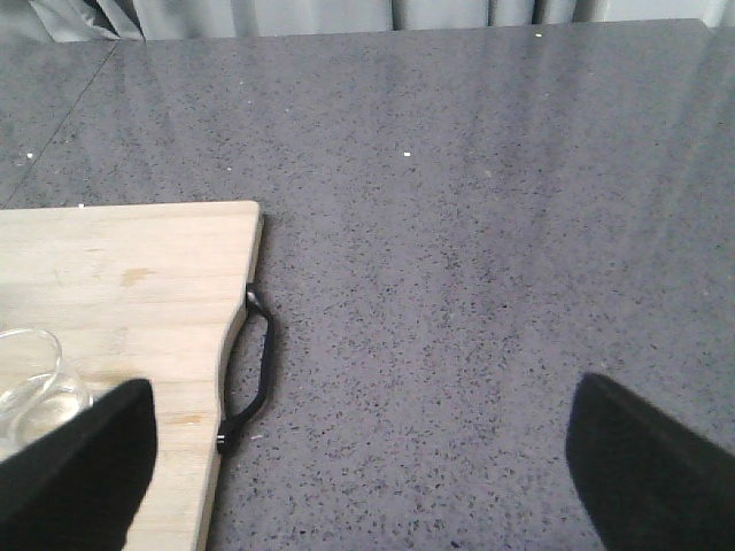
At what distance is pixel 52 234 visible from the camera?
1.325 ft

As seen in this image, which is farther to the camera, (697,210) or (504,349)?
(697,210)

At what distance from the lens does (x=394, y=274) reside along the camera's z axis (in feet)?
1.268

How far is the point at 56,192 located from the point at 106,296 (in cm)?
16.0

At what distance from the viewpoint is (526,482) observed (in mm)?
282

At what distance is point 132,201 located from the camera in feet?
1.496

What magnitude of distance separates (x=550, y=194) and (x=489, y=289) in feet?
0.379

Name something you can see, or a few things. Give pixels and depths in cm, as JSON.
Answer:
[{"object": "grey table", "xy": [493, 230], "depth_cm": 41.4}]

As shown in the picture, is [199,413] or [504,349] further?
[504,349]

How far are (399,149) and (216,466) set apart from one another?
307 millimetres

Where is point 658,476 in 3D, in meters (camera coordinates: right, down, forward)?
(0.040, 0.030, 0.080)

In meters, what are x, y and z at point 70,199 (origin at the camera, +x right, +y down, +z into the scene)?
(-0.244, -0.052, 0.460)

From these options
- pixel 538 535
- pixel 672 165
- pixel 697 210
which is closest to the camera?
pixel 538 535

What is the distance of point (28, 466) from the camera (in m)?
0.074

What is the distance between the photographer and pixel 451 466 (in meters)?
0.290

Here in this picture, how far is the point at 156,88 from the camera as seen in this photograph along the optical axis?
0.583 m

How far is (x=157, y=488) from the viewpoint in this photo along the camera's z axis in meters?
0.269

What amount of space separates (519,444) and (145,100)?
48.4 centimetres
